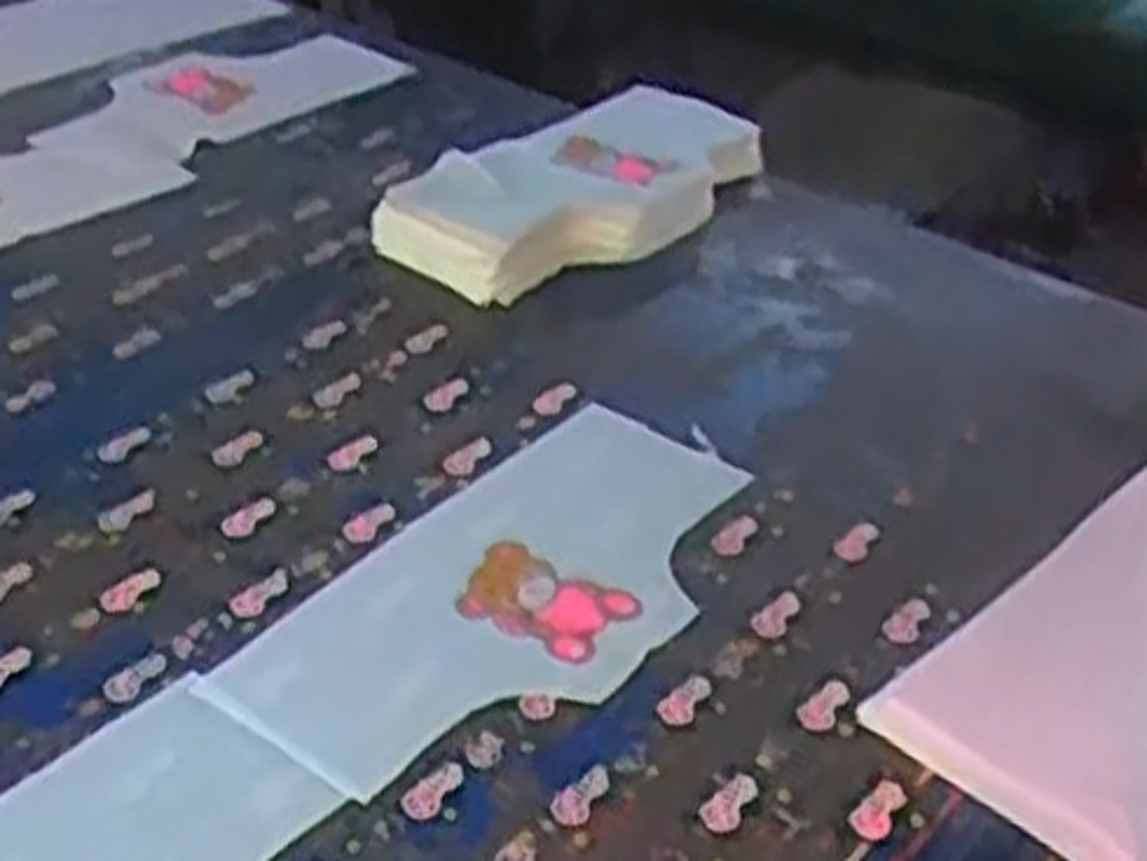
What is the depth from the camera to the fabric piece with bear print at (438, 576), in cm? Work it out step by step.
Edge pixels: (289, 756), (731, 463)
True size parallel to the image plane ≈ 26.4 cm
Size in the image = sqrt((731 - 289)^2 + (756 - 463)^2) = 530 px
Focal length ≈ 1630 px
Depth = focal length * true size / size in the image = 1630 * 26.4 / 530 = 81.2 cm
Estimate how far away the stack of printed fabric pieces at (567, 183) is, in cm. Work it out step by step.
Edge pixels: (384, 257), (760, 128)
True size parallel to the image plane ≈ 27.4 cm
Size in the image = sqrt((760 - 384)^2 + (257 - 128)^2) = 398 px
Depth = focal length * true size / size in the image = 1630 * 27.4 / 398 = 112.2 cm
